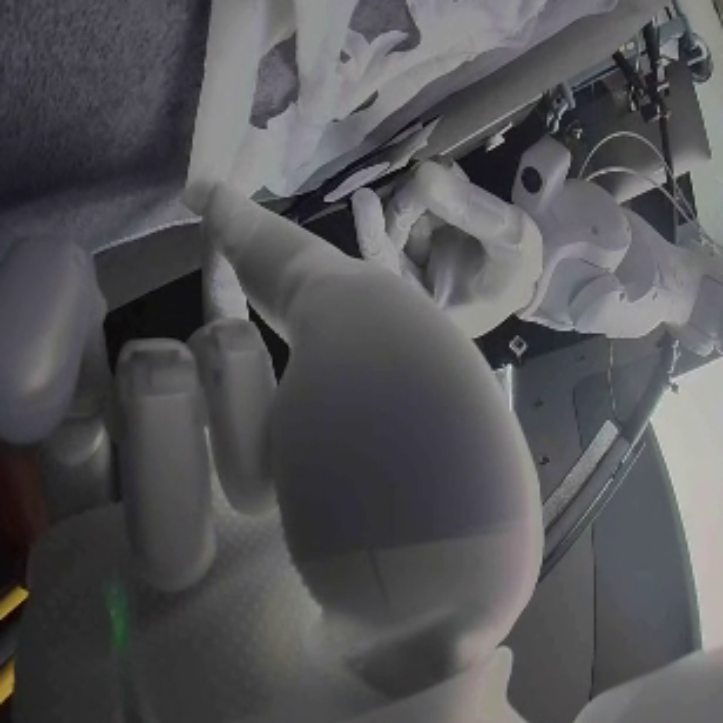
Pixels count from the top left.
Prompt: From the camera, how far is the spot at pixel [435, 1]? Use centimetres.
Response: ~8.3 cm

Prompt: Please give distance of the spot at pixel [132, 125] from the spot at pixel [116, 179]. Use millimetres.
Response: ~24 mm

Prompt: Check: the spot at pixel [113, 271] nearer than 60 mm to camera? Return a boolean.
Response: False

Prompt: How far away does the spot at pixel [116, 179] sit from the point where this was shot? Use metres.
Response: ~0.075 m

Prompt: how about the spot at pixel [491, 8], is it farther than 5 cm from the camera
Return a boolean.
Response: True

